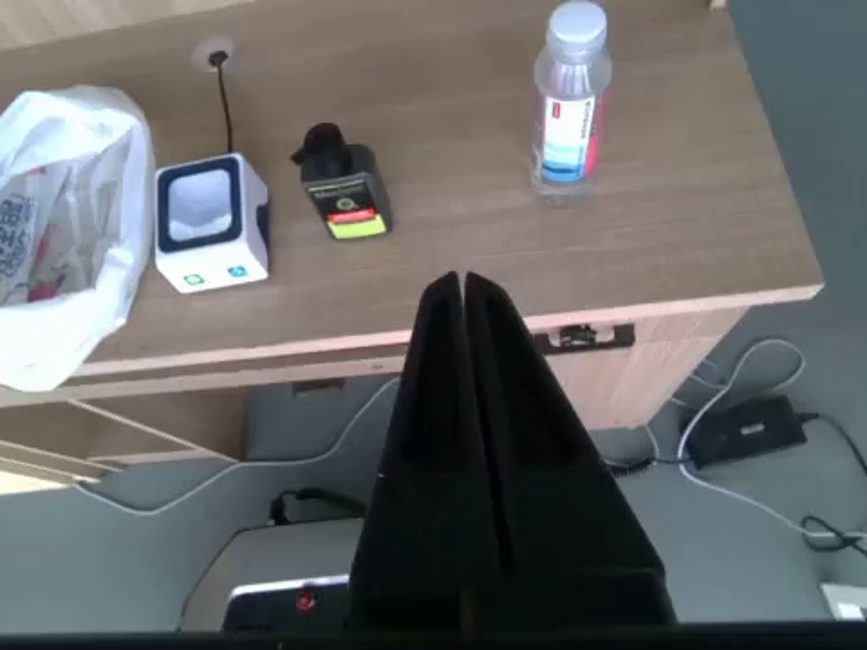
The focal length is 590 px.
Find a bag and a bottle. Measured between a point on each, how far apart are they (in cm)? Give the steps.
Bag: at (11, 262), depth ~ 63.3 cm
Bottle: at (575, 64), depth ~ 39.3 cm
Offset in the image plane ~ 55.7 cm
Depth offset = 63.3 - 39.3 = 24.0 cm
Distance = sqrt(offset in the image plane**2 + depth offset**2) = sqrt(55.7**2 + 24.0**2) = 60.7 cm
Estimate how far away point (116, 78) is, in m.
0.731
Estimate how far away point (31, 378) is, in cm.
55.9
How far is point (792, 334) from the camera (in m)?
1.277
